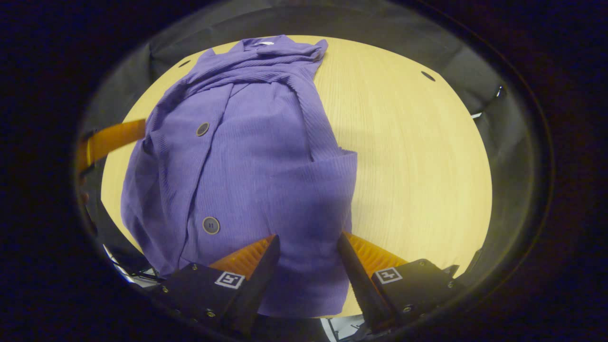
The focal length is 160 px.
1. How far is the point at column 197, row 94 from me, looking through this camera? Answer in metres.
0.186 m
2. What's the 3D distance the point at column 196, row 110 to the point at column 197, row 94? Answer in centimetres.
5.9 cm
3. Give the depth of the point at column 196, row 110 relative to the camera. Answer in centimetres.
17.2 cm
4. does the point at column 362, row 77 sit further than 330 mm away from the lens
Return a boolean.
False
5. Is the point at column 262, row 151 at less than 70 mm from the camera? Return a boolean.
False
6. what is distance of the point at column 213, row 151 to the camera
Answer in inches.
6.1 in
